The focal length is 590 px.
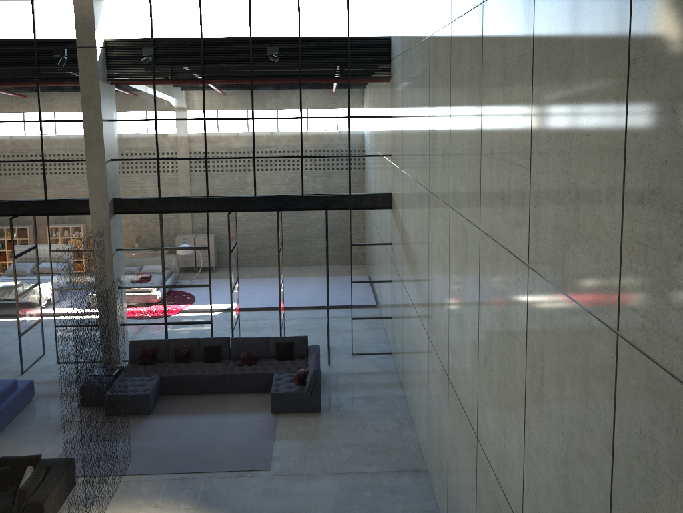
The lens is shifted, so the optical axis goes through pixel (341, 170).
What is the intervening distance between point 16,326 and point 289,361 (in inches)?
335

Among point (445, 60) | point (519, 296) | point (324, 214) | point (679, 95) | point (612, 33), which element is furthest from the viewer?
point (324, 214)

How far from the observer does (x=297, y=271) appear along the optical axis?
20931 mm

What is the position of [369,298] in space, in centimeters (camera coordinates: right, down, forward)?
(65, 298, 1373)

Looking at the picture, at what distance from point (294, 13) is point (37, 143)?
6.41 metres

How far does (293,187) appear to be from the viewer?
13371mm

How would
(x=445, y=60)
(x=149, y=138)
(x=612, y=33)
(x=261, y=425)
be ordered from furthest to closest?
(x=149, y=138) > (x=261, y=425) > (x=445, y=60) > (x=612, y=33)

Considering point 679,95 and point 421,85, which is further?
point 421,85

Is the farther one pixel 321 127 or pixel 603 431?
pixel 321 127

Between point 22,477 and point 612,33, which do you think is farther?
point 22,477

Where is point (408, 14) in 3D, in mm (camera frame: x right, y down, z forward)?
(1205, -2809, 10518)

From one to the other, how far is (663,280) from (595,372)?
39.3 inches

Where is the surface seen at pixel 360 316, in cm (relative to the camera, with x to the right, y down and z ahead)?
(45, 343, 1377)

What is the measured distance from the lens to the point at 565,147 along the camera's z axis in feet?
12.9

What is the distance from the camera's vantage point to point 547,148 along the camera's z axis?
4.23 meters

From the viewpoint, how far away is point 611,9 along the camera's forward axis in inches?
129

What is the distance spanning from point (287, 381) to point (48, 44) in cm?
885

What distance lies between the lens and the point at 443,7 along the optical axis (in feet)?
25.1

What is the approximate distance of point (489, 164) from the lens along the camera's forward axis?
18.7ft

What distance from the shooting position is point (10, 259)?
2083 centimetres

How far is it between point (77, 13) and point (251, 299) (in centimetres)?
941

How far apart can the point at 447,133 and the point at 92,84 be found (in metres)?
8.46

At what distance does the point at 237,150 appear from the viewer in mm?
13231
